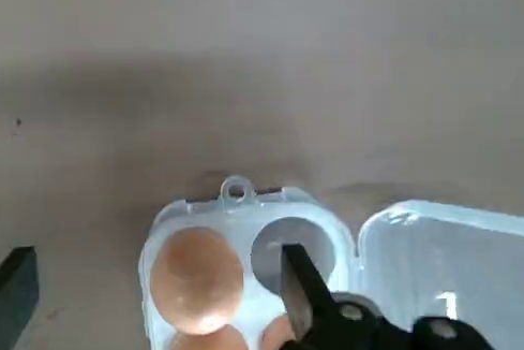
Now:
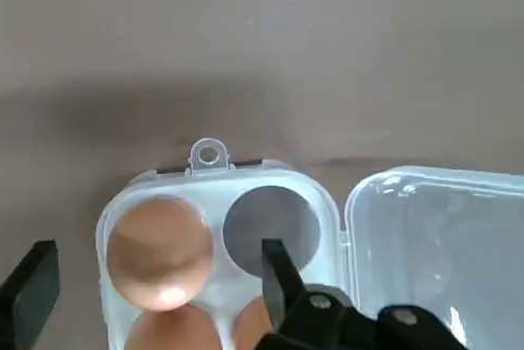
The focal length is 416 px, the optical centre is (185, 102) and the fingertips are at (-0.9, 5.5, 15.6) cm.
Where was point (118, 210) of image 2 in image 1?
[156, 242]
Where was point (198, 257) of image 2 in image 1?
[230, 284]
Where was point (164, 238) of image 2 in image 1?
[199, 267]
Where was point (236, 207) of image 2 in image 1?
[261, 237]
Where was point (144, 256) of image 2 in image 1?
[181, 283]
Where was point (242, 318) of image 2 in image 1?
[268, 333]
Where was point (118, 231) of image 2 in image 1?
[158, 262]
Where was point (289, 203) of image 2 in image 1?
[308, 231]
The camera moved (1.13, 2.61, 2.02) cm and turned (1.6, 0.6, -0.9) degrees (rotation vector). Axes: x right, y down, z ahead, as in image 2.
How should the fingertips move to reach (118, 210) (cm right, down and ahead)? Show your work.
Match in image 1: (156, 242)
Lens distortion: small
Without the rotation = (156, 242) rotated by (-1.6, -0.6, 0.9) degrees = (149, 255)
Disparity in y = 255 − 210 = 45 px
Pixels from centre = 255 − 102 = 153 px
Depth = (focal length × move down − pixels from centre × move ahead) / disparity = (416 × 2.61 − 153 × 2.02) / 45 = (1085.76 − 309.06) / 45 = 776.7 / 45 = 17.3 cm
Right of the camera = (x − centre x) × depth / focal length = (118 − 185) × 17.3 / 416 = -2.8 cm
Down from the camera = (y − centre y) × depth / focal length = (210 − 102) × 17.3 / 416 = 4.5 cm
From the fingertips = (right, down, depth) − fingertips = (-2.8, 4.5, 17.3) − (-0.9, 5.5, 15.6) = (-1.9, -1.0, 1.7) cm
Would the fingertips close on that exact spot? no
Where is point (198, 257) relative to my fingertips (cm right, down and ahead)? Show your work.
Match in image 1: (230, 284)
Lens distortion: small
Without the rotation = (230, 284) rotated by (-1.6, -0.6, 0.9) degrees = (223, 298)
Disparity in y = 298 − 257 = 41 px
Pixels from centre = 298 − 102 = 196 px
Depth = (focal length × move down − pixels from centre × move ahead) / disparity = (416 × 2.61 − 196 × 2.02) / 41 = (1085.76 − 395.92) / 41 = 689.84 / 41 = 16.8 cm
Right of the camera = (x − centre x) × depth / focal length = (198 − 185) × 16.8 / 416 = 0.5 cm
Down from the camera = (y − centre y) × depth / focal length = (257 − 102) × 16.8 / 416 = 6.3 cm
From the fingertips = (right, down, depth) − fingertips = (0.5, 6.3, 16.8) − (-0.9, 5.5, 15.6) = (1.4, 0.8, 1.2) cm
Would the fingertips close on that exact spot? maybe
